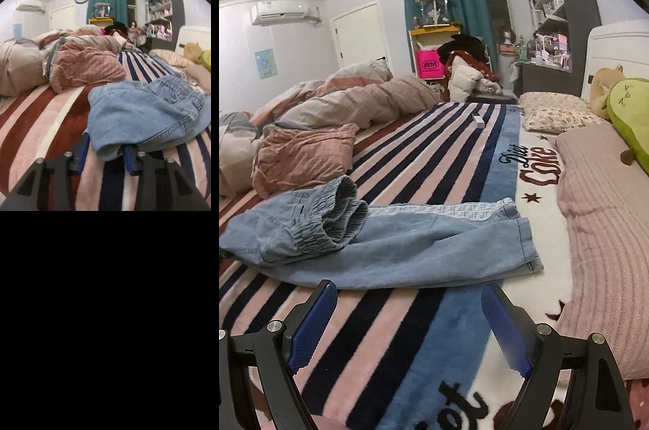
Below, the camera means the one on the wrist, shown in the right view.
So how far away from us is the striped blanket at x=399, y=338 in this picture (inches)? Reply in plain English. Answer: The distance between the lens and the striped blanket at x=399, y=338 is 8.0 in.
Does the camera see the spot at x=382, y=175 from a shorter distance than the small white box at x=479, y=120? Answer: Yes.
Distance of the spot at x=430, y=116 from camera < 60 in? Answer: Yes.
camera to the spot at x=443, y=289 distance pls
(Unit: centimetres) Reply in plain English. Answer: From the viewpoint of this photo, the spot at x=443, y=289 is 25.5 cm away.
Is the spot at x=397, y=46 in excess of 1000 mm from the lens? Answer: Yes.
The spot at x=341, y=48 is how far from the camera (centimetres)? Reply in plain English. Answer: Relative to the camera, the spot at x=341, y=48 sits at a depth of 247.1 cm.
